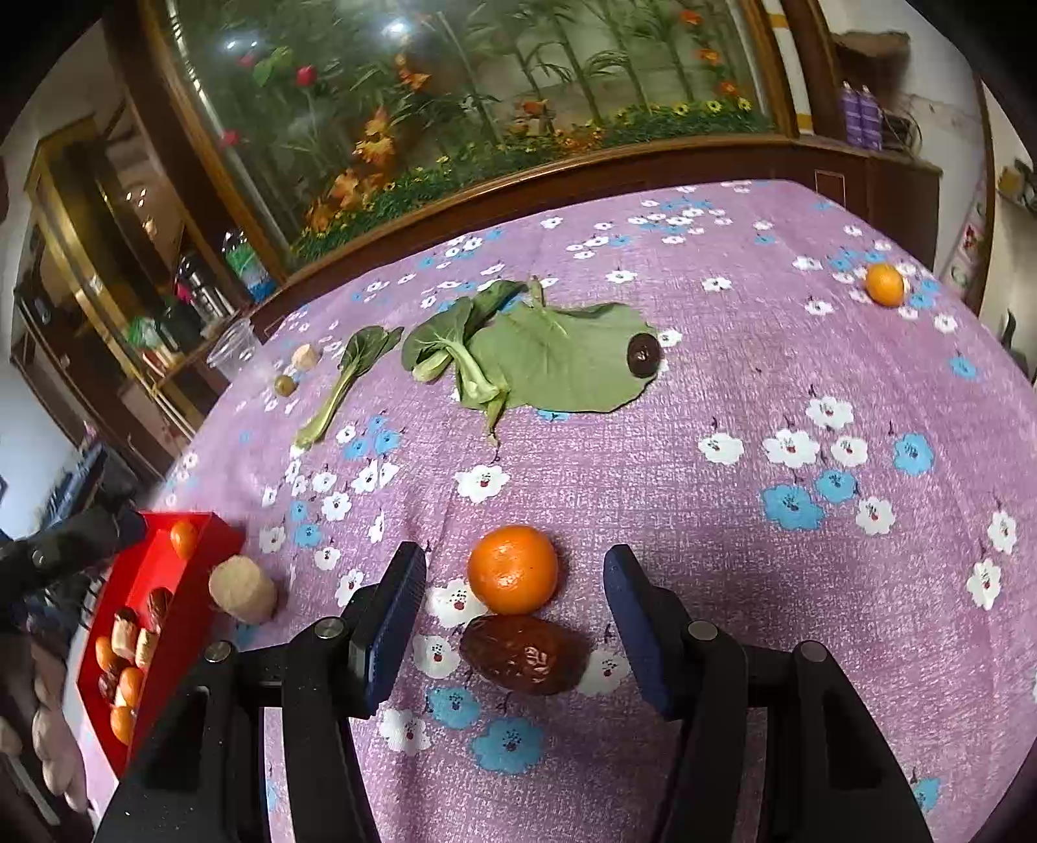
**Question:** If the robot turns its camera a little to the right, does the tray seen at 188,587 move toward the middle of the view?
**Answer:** no

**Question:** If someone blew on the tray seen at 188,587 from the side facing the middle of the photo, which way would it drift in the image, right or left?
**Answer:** left

